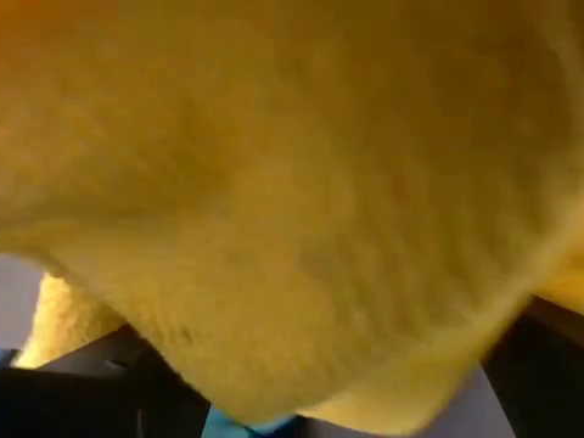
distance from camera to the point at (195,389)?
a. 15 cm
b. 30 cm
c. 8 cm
c. 8 cm
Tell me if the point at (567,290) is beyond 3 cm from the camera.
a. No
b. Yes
b. Yes
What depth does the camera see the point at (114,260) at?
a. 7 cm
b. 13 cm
a. 7 cm
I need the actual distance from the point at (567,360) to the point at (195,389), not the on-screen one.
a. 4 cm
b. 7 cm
b. 7 cm
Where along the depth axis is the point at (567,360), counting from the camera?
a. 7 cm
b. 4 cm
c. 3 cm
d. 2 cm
a. 7 cm
